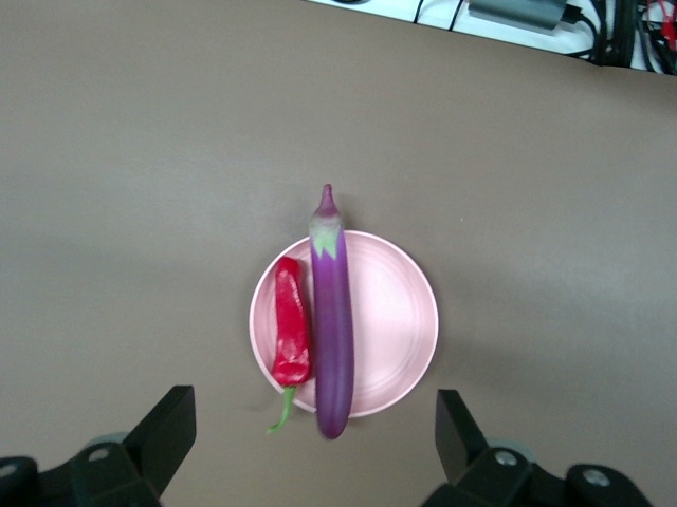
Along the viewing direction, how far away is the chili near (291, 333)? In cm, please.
42.5 centimetres or so.
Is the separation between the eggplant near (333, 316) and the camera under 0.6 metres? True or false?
true
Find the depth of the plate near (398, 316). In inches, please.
It's roughly 17.7 inches from the lens.
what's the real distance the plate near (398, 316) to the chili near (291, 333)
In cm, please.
About 11.7 centimetres apart.
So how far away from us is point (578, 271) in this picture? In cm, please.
Looks like 44.3 centimetres.
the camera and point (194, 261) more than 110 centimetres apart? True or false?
false
